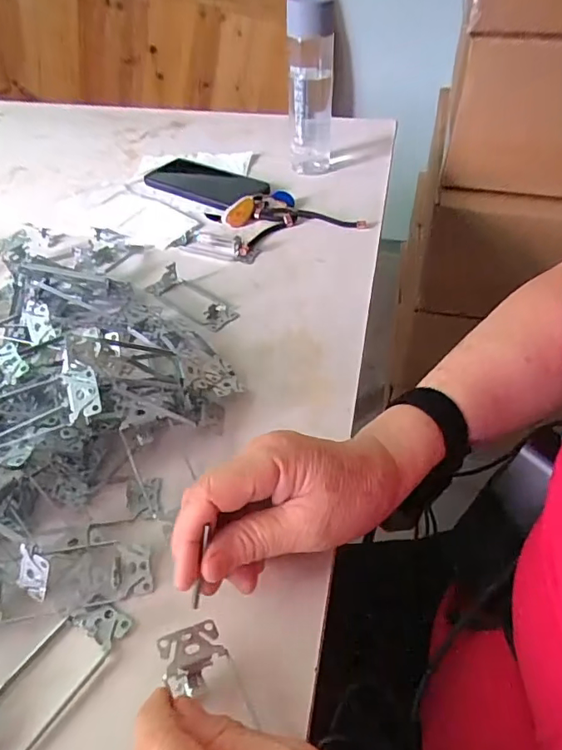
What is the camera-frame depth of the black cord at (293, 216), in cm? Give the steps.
Opposite edges: (237, 250), (367, 222)
True size across the view ~ 16.0 cm
Apparent size = sqrt((367 - 237)**2 + (250 - 222)**2) = 133 px
Focal length ~ 520 px
Depth = focal length * true size / apparent size = 520 * 16.0 / 133 = 62.6 cm
